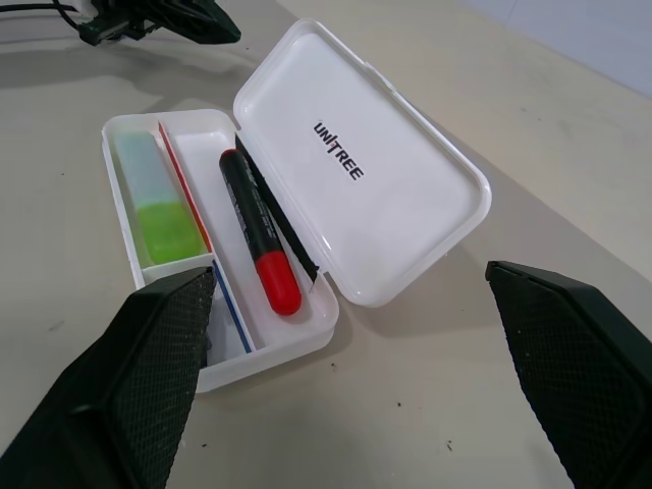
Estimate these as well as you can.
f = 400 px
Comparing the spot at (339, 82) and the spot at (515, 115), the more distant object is the spot at (515, 115).
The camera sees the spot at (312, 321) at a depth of 218 millimeters.
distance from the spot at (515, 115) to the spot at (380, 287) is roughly 363 millimeters
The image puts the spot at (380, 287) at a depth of 202 millimeters.
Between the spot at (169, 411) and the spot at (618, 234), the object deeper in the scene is the spot at (618, 234).
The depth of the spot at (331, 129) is 248 millimeters.
